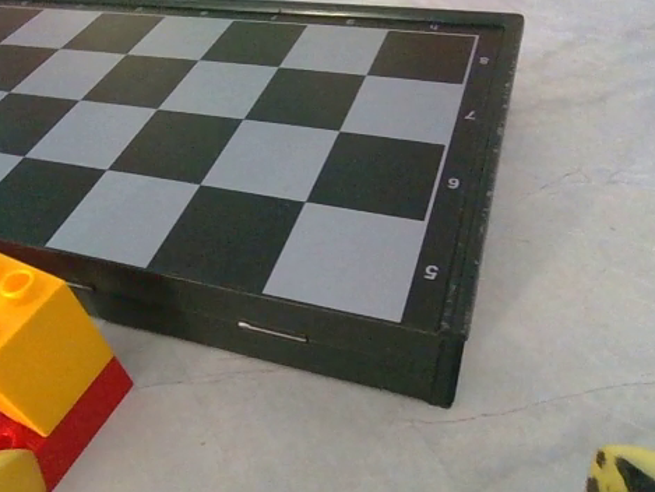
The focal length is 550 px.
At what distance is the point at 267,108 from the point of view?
225mm

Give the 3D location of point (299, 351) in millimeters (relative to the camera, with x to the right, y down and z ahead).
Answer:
(-9, 34, 176)

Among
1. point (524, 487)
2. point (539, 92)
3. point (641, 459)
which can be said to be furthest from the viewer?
point (539, 92)

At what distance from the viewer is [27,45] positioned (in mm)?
280

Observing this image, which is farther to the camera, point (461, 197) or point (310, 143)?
point (310, 143)

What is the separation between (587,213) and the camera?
22.7 cm

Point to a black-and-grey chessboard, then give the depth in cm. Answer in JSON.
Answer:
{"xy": [186, 143], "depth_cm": 21.2}

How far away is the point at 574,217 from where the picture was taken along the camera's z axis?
226mm

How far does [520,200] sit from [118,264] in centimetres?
16.3

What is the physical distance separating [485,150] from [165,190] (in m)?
0.114

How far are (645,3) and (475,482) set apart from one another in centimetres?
31.8

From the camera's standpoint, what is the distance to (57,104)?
23.9 cm

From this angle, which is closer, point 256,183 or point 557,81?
point 256,183

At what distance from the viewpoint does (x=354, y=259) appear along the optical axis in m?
0.167

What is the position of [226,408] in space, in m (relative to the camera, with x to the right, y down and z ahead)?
(-0.033, 0.054, 0.179)

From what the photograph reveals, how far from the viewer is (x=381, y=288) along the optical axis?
0.519 ft

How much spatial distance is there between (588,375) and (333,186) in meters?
0.104

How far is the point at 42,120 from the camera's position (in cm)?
23.1
